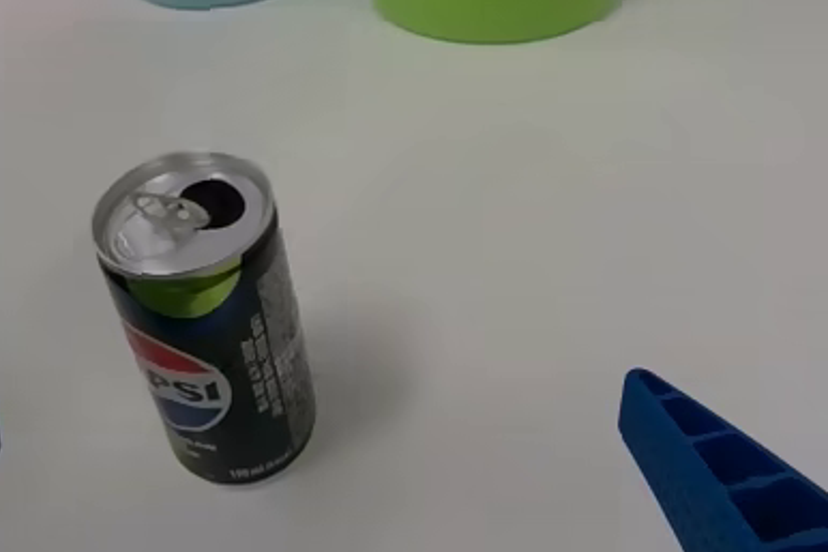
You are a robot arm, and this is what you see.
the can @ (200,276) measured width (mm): 49
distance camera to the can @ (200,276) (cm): 21.8
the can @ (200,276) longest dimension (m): 0.108
